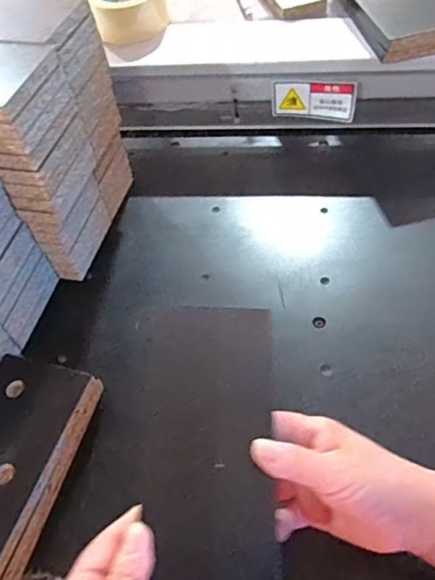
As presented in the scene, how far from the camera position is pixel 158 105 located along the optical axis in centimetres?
67.2

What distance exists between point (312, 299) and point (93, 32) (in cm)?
34.7

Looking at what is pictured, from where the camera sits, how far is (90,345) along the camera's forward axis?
0.530 meters

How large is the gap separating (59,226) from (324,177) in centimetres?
37.3

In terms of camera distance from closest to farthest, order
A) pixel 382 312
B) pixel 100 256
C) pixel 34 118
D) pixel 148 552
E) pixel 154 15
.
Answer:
pixel 148 552, pixel 34 118, pixel 382 312, pixel 100 256, pixel 154 15

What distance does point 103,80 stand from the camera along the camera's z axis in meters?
0.551

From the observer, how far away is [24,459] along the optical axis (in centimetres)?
42.6

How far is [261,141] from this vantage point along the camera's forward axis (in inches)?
27.50

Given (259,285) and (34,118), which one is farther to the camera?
(259,285)

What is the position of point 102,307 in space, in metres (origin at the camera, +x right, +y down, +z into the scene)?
(-0.124, 0.018, 0.562)

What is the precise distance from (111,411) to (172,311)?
123 millimetres

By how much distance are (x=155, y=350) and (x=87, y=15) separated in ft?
1.095

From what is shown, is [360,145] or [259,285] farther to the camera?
[360,145]

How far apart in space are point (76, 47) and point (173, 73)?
165 mm

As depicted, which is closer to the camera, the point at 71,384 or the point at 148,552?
the point at 148,552

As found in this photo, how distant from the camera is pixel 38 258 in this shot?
53.0 centimetres

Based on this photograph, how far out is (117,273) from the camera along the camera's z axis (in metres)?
0.589

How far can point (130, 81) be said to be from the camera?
0.652 metres

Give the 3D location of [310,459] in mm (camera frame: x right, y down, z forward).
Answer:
(61, 110, 335)

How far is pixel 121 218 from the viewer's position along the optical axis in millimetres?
645

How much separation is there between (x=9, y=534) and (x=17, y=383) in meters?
0.124

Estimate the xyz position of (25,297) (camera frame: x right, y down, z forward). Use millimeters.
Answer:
(-188, 6, 516)

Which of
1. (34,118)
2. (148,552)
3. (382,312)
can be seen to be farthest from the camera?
(382,312)
